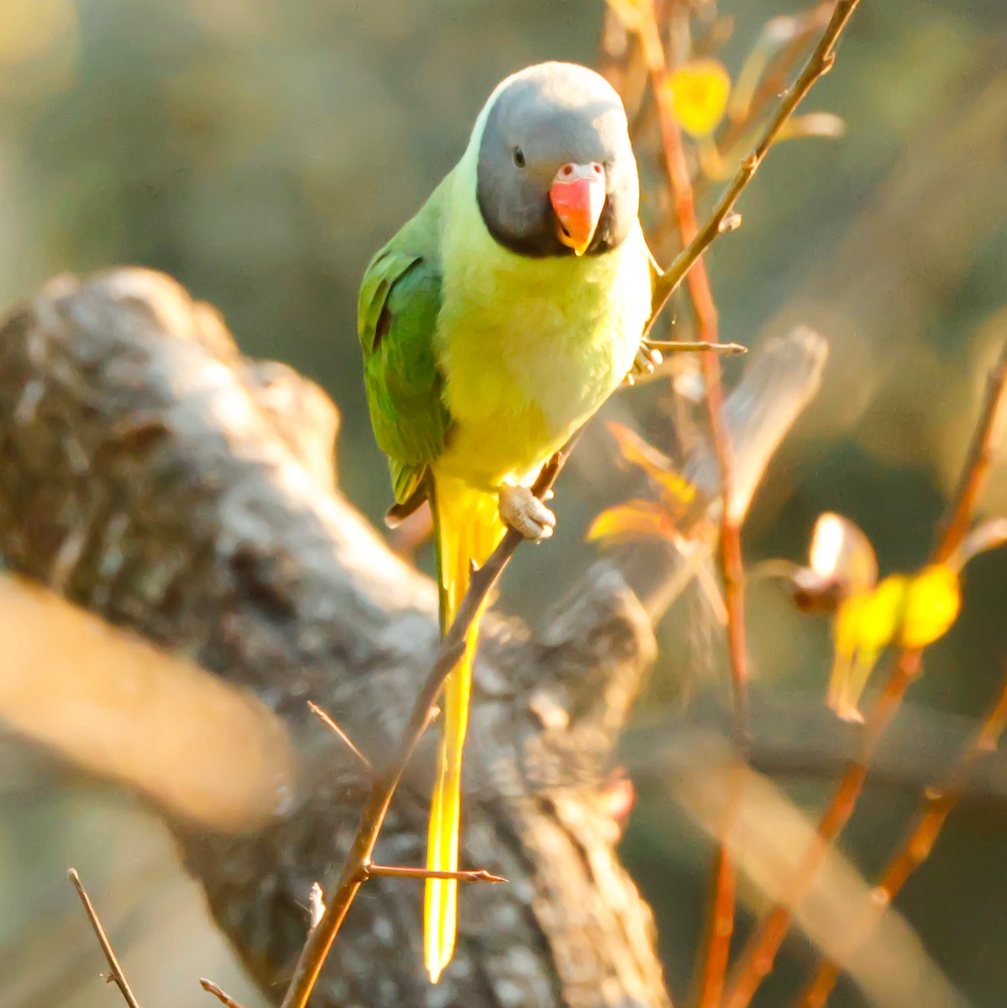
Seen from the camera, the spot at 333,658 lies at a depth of 762mm.
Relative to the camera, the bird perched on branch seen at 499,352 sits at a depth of 562mm.
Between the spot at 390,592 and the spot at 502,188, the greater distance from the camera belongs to the spot at 390,592.
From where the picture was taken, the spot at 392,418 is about 610mm away.
